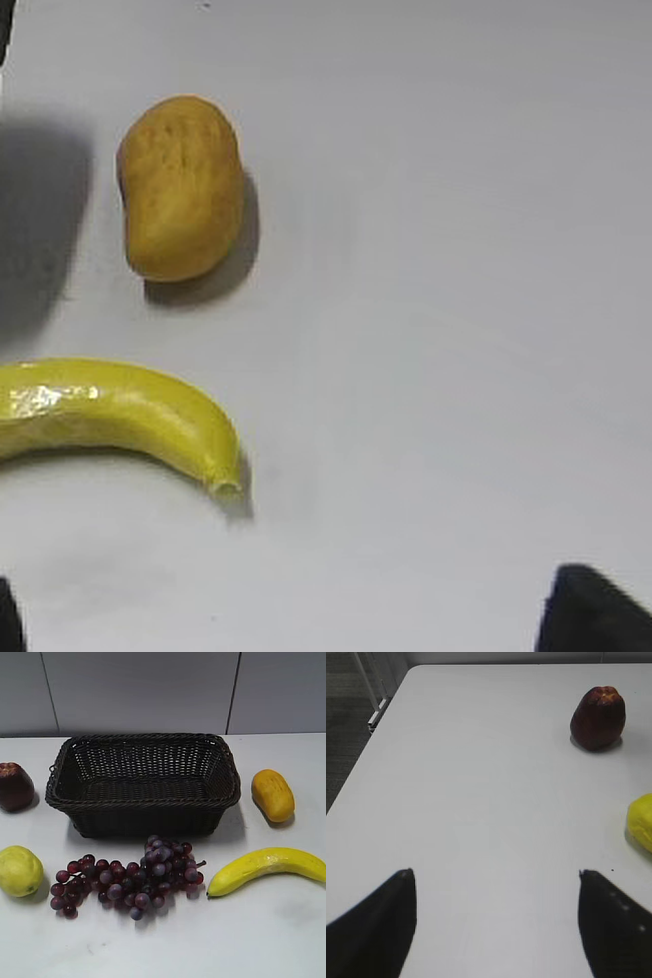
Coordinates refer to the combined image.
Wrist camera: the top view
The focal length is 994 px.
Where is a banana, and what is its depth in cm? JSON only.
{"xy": [17, 427], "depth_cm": 37.4}
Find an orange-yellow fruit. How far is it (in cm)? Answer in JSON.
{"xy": [179, 185], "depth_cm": 42.7}
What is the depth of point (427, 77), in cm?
54.2
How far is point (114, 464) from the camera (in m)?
0.393
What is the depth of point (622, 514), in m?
0.363
